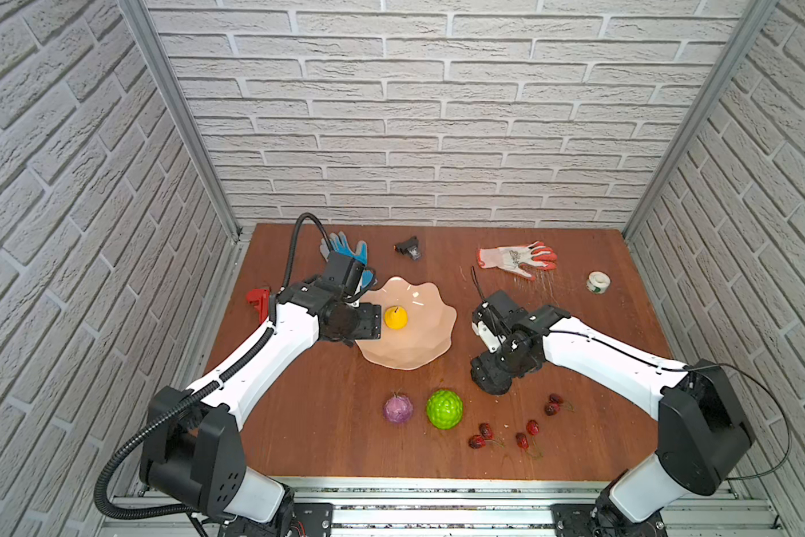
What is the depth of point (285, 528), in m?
0.678
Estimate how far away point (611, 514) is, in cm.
66.2
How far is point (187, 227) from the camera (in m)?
1.029
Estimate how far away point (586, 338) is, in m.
0.575
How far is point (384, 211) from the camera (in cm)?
123.2
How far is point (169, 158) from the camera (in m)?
0.950
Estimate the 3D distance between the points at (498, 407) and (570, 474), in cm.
18.4
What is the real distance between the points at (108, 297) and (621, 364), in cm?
85.2
